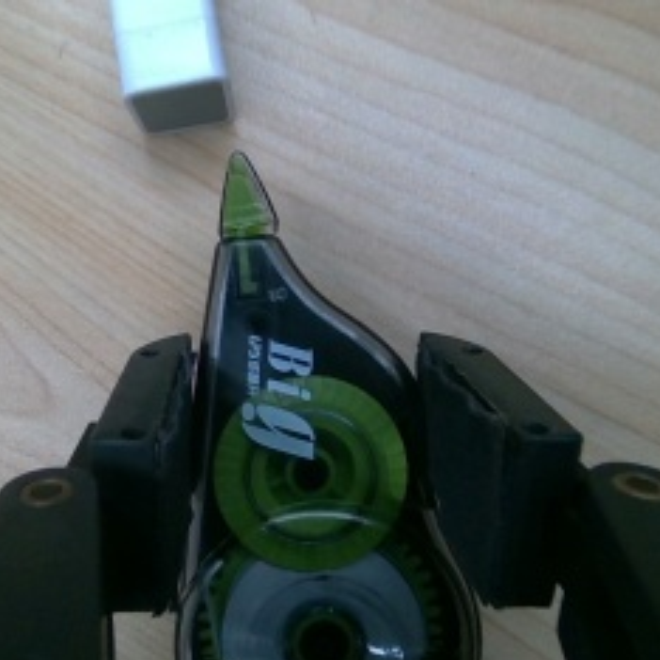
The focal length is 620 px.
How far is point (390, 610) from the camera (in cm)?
7.9
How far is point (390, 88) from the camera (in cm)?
12.8
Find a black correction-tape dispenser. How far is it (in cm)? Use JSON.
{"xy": [297, 466], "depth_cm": 8.2}
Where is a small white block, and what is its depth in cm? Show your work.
Position in the image: (170, 55)
Opposite edges: (118, 69), (221, 52)
Size in the image = √((221 - 118)² + (69 - 52)²) = 104 px
True size ≈ 1.9 cm
Distance from the camera = focal length · true size / size in the image = 620 · 1.9 / 104 = 11.3 cm
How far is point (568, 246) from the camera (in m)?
0.123
